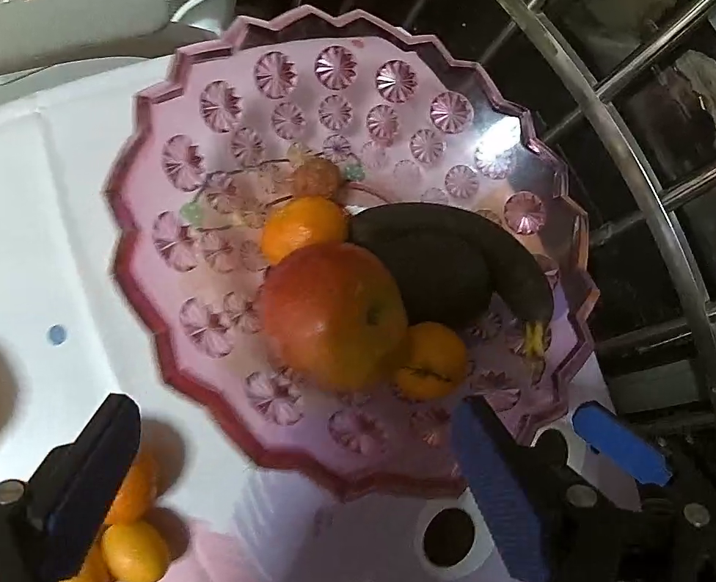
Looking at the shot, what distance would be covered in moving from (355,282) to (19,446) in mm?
192

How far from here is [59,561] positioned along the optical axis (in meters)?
0.057

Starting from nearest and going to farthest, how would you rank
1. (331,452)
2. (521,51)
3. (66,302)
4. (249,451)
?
1. (249,451)
2. (331,452)
3. (66,302)
4. (521,51)

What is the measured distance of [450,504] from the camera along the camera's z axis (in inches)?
10.28

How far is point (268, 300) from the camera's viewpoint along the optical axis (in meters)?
0.193

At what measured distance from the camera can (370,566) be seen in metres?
0.231

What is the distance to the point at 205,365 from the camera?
171mm

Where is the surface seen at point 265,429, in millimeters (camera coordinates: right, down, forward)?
(-36, 55, 171)

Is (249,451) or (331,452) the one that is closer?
(249,451)

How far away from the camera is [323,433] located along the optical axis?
0.192 metres

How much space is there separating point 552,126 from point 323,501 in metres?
0.422

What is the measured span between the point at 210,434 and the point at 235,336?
6.1 centimetres

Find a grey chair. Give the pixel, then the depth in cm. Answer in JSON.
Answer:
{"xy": [34, 34], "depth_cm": 21.9}

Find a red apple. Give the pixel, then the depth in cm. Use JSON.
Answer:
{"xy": [329, 325], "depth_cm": 18.2}

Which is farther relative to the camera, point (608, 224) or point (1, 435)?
point (608, 224)

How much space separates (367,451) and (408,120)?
21.7cm

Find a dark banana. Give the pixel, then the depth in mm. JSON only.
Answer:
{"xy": [485, 255], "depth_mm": 262}

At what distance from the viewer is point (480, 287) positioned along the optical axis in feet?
0.827

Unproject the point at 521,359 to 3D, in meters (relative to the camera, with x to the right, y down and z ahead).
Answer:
(0.093, 0.038, 0.242)

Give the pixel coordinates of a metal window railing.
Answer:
(652, 45)

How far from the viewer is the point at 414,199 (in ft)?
1.011

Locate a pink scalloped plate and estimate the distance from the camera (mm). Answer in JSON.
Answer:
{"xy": [365, 106], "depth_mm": 286}
